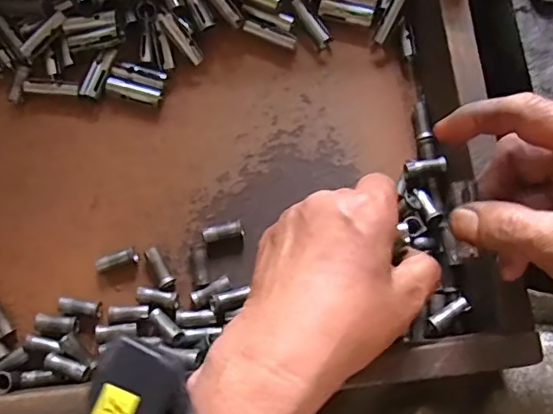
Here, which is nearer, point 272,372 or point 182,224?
point 272,372

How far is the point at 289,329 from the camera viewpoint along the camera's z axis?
0.802ft

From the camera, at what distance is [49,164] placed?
1.192 feet

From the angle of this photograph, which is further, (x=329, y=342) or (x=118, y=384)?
(x=329, y=342)

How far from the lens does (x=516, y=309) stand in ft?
0.959

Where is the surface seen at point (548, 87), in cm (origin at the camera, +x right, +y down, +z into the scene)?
(16.5, -7.3, 33.8)

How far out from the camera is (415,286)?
0.276 meters

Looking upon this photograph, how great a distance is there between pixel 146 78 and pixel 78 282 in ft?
0.453

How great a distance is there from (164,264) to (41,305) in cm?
7.9

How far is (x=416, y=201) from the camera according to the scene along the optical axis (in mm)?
343

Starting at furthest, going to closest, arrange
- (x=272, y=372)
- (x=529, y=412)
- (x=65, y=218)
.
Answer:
(x=65, y=218), (x=529, y=412), (x=272, y=372)

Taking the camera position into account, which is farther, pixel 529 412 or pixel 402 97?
pixel 402 97

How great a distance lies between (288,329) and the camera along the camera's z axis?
9.63 inches

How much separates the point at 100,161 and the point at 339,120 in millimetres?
161

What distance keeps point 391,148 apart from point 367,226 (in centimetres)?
11.7

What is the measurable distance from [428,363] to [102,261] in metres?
0.196

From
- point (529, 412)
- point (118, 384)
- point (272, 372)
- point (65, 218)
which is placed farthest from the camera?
point (65, 218)

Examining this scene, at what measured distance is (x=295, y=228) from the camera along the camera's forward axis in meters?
0.278

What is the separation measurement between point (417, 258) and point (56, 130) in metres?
0.245

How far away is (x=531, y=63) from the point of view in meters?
0.343

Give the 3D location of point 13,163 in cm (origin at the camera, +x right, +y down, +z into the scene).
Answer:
(-17.4, -2.9, 36.3)

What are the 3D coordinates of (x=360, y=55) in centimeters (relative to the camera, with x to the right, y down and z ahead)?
(5.8, -10.4, 37.8)

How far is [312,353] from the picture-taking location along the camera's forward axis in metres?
0.240
